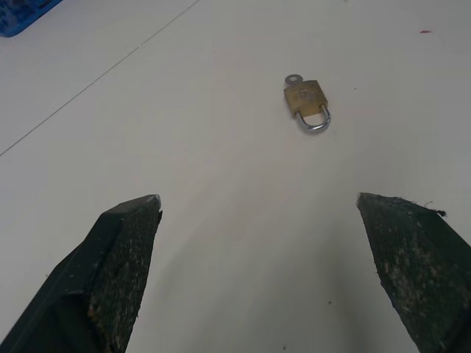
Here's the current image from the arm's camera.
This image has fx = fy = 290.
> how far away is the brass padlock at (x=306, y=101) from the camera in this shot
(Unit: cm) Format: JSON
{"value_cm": 18.6}
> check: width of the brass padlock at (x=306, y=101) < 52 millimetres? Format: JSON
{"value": true}
